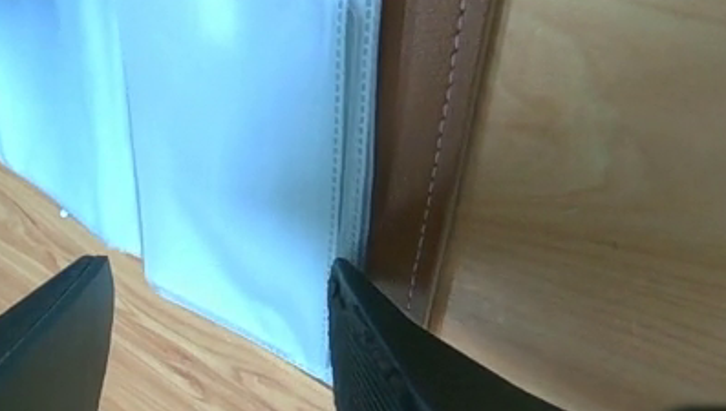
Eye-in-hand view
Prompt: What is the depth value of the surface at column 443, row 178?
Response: approx. 13.3 centimeters

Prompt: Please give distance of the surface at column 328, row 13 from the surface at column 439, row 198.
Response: approx. 3.7 centimeters

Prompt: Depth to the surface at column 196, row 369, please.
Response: approx. 22.8 centimeters

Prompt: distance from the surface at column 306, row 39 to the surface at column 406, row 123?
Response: approx. 2.1 centimeters

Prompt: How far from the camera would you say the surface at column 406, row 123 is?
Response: approx. 12.9 centimeters

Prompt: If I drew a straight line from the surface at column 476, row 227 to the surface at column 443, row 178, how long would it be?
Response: approx. 1.0 centimeters

